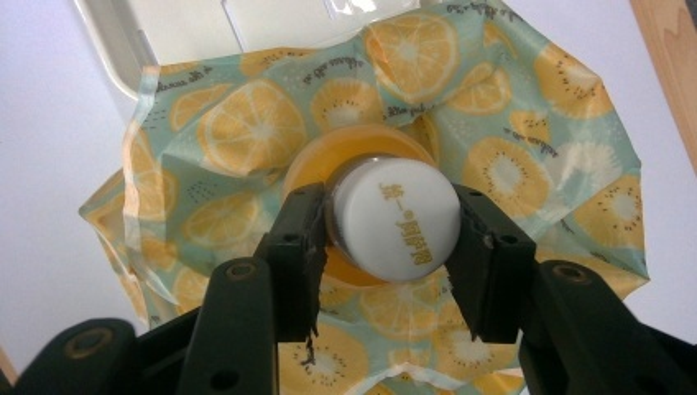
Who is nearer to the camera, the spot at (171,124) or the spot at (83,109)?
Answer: the spot at (171,124)
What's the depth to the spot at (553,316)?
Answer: 6.3 cm
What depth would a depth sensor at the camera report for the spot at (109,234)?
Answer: 18.8 cm
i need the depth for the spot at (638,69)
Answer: 27.8 cm
